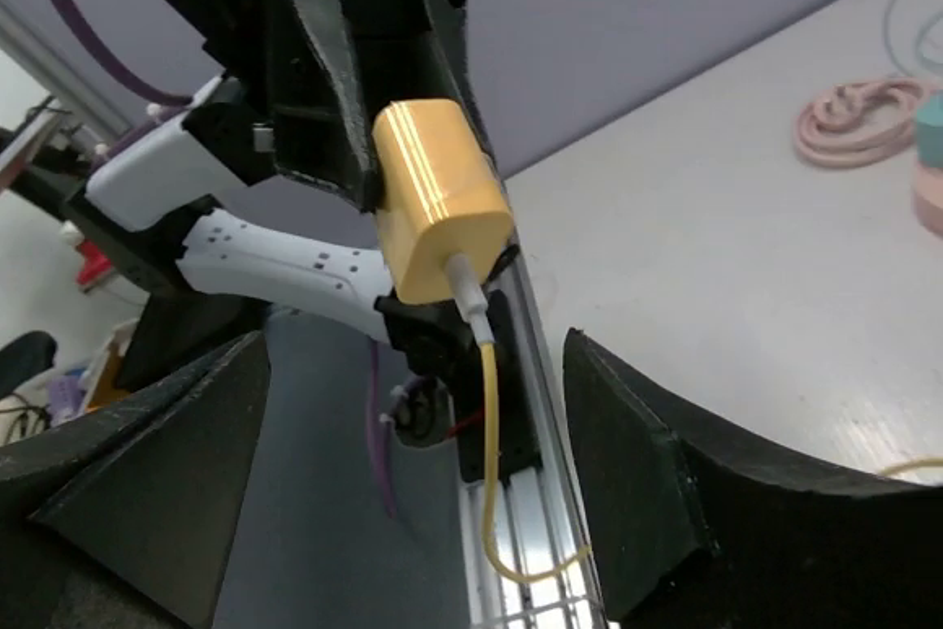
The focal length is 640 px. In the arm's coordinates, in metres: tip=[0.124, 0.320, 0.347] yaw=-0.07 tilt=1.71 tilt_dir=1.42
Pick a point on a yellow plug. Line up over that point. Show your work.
Yellow plug: pixel (446, 207)
Where the gripper would land: below the image
Offset right in the image: about 0.016 m
Offset up in the image: about 0.031 m
Image right, in the arm's axes = (cos(yaw), sin(yaw)) = (cos(-0.07), sin(-0.07)) = (0.998, -0.070)
Image up, in the arm's axes = (-sin(yaw), cos(yaw)) = (0.070, 0.998)
Move = offset right * image right + offset up * image up = 0.016 * (0.998, -0.070) + 0.031 * (0.070, 0.998) = (0.018, 0.030) m
Goal = tip + move = (0.124, 0.320) + (0.018, 0.030) = (0.142, 0.350) m
Length of the move = sqrt(0.018^2 + 0.030^2) = 0.035 m
Lined up before moving (within 0.02 m)? 0.035 >= 0.02, so no
